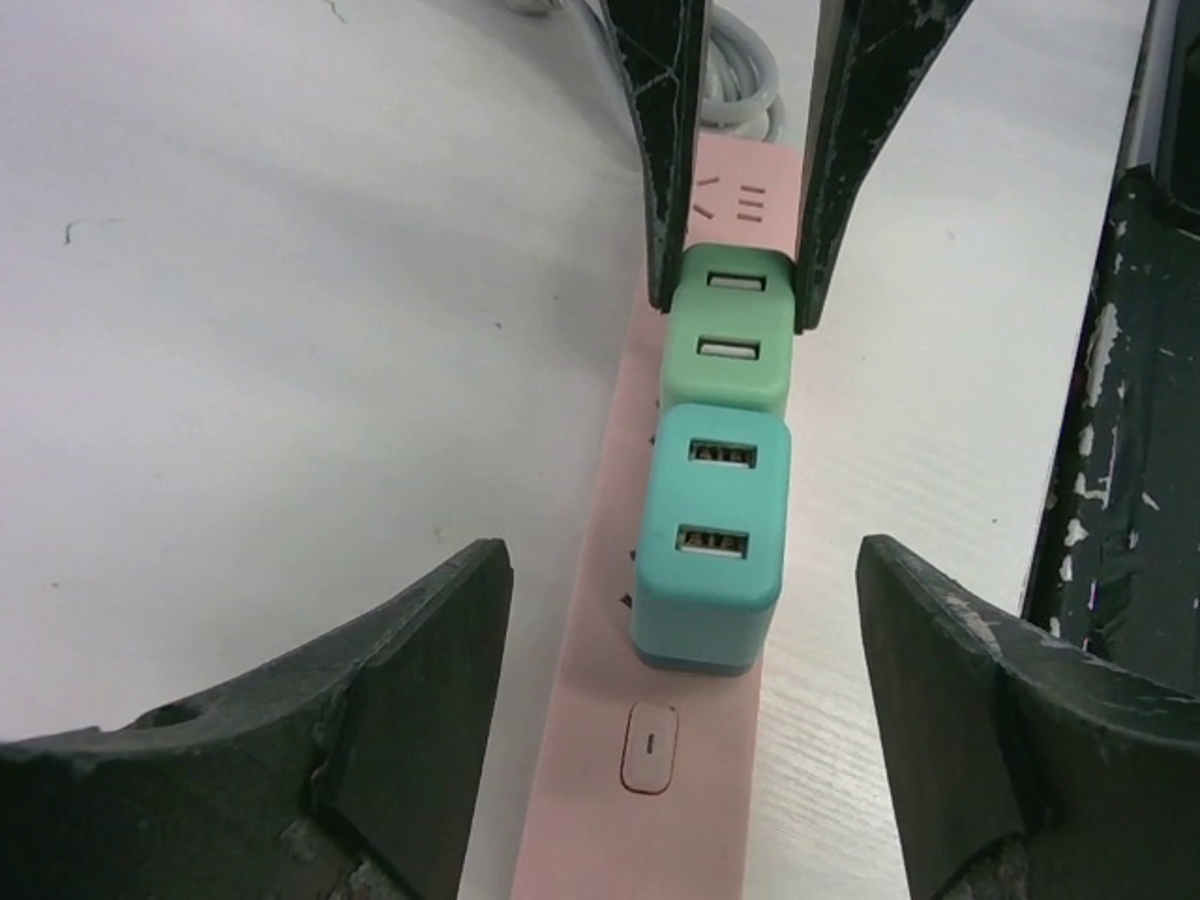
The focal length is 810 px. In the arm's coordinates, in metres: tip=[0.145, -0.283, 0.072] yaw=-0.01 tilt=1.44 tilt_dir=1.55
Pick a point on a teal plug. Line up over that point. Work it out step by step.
Teal plug: pixel (713, 533)
Spot straight below the gripper: (684, 553)
Error right in the image: about 0.005 m
Error up in the image: about 0.000 m
Image right, in the arm's axes = (cos(yaw), sin(yaw)) = (cos(-0.01), sin(-0.01)) = (1.000, -0.010)
Image up, in the arm's axes = (-sin(yaw), cos(yaw)) = (0.010, 1.000)
Move = error right * image right + error up * image up = 0.005 * (1.000, -0.010) + 0.000 * (0.010, 1.000) = (0.005, 0.000) m
Goal = tip + move = (0.145, -0.283) + (0.005, 0.000) = (0.150, -0.283) m
Distance to move = sqrt(0.005^2 + 0.000^2) = 0.005 m
Lined up to begin with (within 0.02 m)? 0.005 < 0.02, so yes
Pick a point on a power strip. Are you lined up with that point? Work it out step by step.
Power strip: pixel (634, 835)
Spot straight below the gripper: (684, 553)
Error right in the image: about -0.008 m
Error up in the image: about -0.043 m
Image right, in the arm's axes = (cos(yaw), sin(yaw)) = (cos(-0.01), sin(-0.01)) = (1.000, -0.010)
Image up, in the arm's axes = (-sin(yaw), cos(yaw)) = (0.010, 1.000)
Move = error right * image right + error up * image up = -0.008 * (1.000, -0.010) + (-0.043) * (0.010, 1.000) = (-0.008, -0.043) m
Goal = tip + move = (0.145, -0.283) + (-0.008, -0.043) = (0.137, -0.326) m
Distance to move = sqrt((-0.008)^2 + (-0.043)^2) = 0.044 m
Lined up (within 0.02 m)? 0.044 >= 0.02, so no
